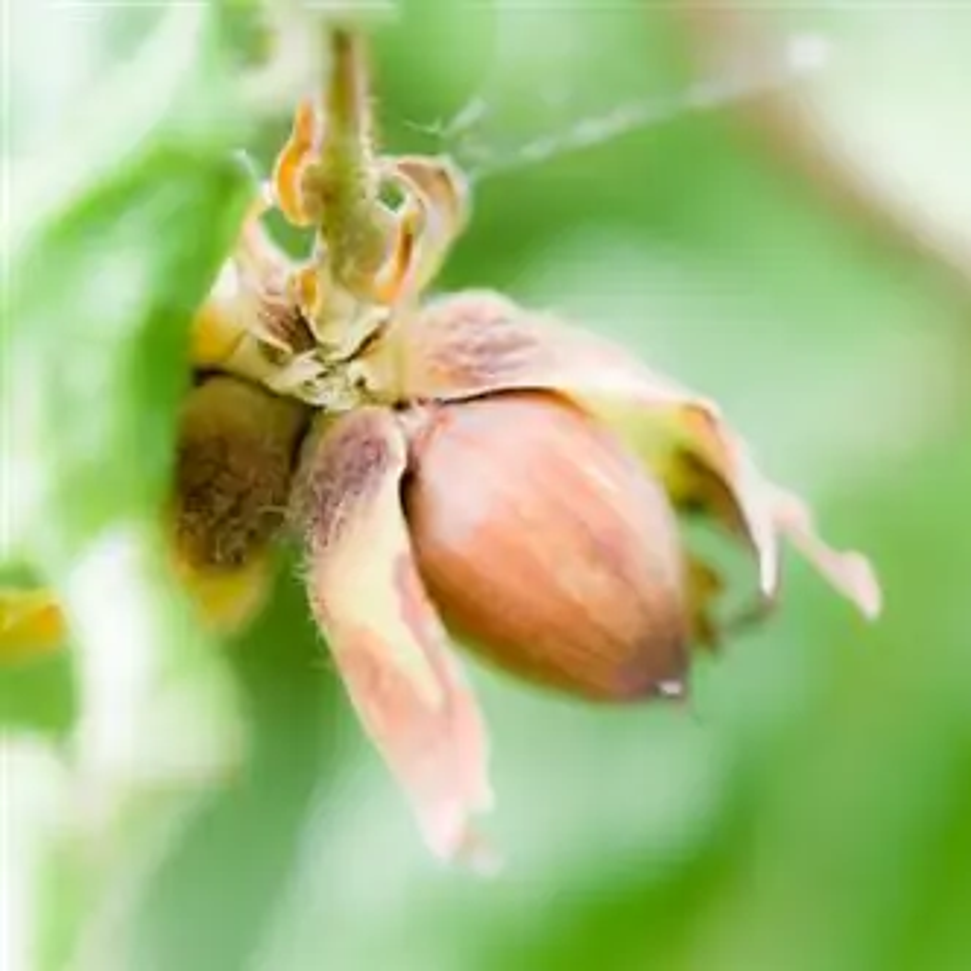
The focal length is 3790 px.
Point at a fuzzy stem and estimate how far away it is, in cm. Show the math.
Location: (349, 171)
Edges: (343, 27), (355, 293)
Size in the image = sqrt((355 - 343)^2 + (293 - 27)^2) = 266 px
Physical size ≈ 1.3 cm
Depth = focal length * physical size / size in the image = 3790 * 1.3 / 266 = 18.5 cm
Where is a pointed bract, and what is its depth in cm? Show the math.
Location: (627, 405)
Edges: (422, 311), (878, 586)
Size in the image = sqrt((878 - 422)^2 + (586 - 311)^2) = 533 px
Physical size ≈ 2.6 cm
Depth = focal length * physical size / size in the image = 3790 * 2.6 / 533 = 18.5 cm
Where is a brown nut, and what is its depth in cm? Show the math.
Location: (548, 545)
Edges: (440, 405), (668, 694)
Size in the image = sqrt((668 - 440)^2 + (694 - 405)^2) = 368 px
Physical size ≈ 1.8 cm
Depth = focal length * physical size / size in the image = 3790 * 1.8 / 368 = 18.5 cm
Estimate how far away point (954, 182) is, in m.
0.183
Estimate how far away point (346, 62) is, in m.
0.185
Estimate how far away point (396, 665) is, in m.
0.184
